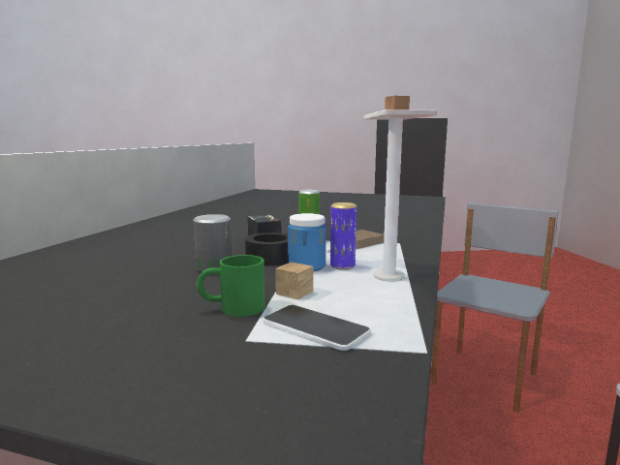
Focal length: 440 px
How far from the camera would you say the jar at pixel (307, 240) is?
879 mm
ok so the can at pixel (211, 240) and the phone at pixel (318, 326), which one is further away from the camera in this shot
the can
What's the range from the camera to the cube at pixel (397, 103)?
834 mm
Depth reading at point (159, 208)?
1517 mm
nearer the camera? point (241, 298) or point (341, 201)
point (241, 298)
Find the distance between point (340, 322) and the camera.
641 mm
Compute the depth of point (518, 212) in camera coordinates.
2169 mm
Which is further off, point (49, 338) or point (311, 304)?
point (311, 304)
